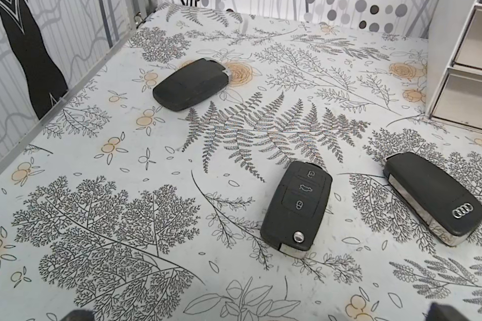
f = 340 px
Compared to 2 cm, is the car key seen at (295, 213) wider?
yes

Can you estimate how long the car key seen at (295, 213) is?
6.5 cm

